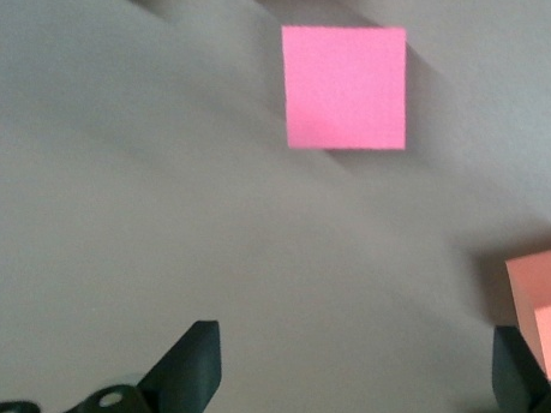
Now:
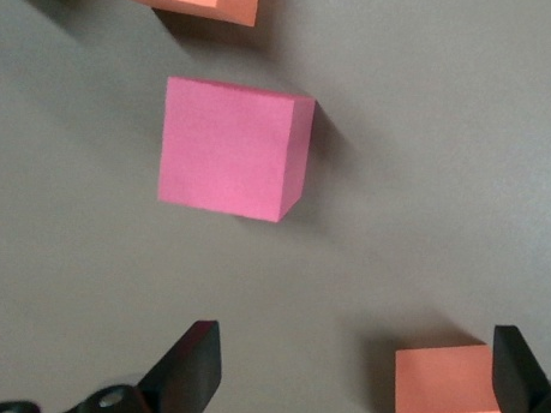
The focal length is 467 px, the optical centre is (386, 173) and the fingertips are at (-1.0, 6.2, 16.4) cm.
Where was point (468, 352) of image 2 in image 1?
out of view
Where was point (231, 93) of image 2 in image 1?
[342, 32]
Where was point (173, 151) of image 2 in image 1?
[297, 97]
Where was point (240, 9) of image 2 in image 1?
out of view
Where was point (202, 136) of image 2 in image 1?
[322, 78]
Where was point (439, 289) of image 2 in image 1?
[541, 197]
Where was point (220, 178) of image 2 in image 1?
[345, 114]
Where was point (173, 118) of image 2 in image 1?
[292, 65]
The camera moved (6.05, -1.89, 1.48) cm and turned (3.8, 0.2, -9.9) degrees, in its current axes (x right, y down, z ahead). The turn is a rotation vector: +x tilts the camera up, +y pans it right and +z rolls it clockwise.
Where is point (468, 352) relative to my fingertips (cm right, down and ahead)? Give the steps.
Same point in image 1: out of view, so can't triangulate
Estimated depth: about 28.9 cm
Right of the camera = (x - centre x) * depth / focal length = (468 - 386) * 28.9 / 467 = 5.1 cm
Down from the camera = (y - centre y) * depth / focal length = (352 - 173) * 28.9 / 467 = 11.1 cm
Offset = (right, down, depth) - fingertips = (5.1, 11.1, 28.9) - (-1.0, 6.2, 16.4) = (6.1, 4.9, 12.5) cm
Between the fingers? no
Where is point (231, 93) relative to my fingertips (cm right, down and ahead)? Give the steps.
Same point in image 1: (342, 32)
Lens distortion: small
Corrected for the turn = (342, 32) rotated by (-3.8, -0.2, 9.9) degrees = (363, 60)
Parallax in x = 363 - 231 = 132 px
Pixels from centre = 363 - 386 = -23 px
Depth = (focal length * move right - pixels from centre * move ahead) / parallax = (467 * 6.05 - (-23) * 1.48) / 132 = (2825.35 - (-34.04)) / 132 = 2859.39 / 132 = 21.7 cm
Right of the camera = (x - centre x) * depth / focal length = (231 - 386) * 21.7 / 467 = -7.2 cm
Down from the camera = (y - centre y) * depth / focal length = (93 - 173) * 21.7 / 467 = -3.7 cm
Offset = (right, down, depth) - fingertips = (-7.2, -3.7, 21.7) - (-1.0, 6.2, 16.4) = (-6.2, -9.9, 5.3) cm
Between the fingers? no
